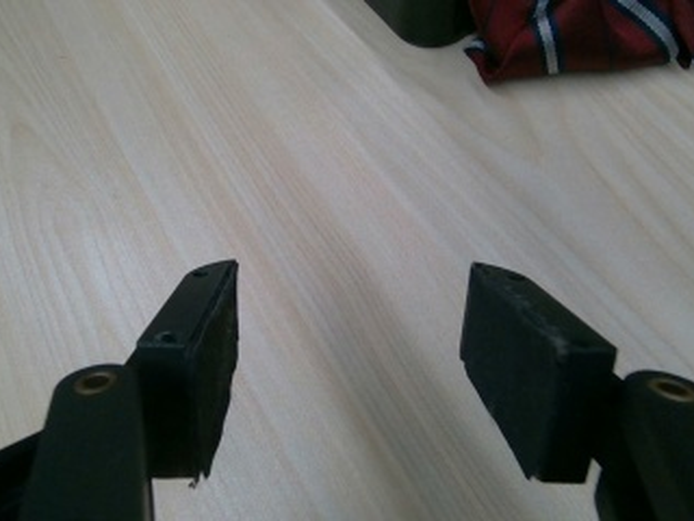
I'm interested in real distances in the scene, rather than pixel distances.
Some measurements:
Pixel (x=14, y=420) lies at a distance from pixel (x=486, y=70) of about 220 millimeters.
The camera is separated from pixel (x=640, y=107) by 185 millimeters.
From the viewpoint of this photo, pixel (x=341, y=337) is 164 millimeters away.
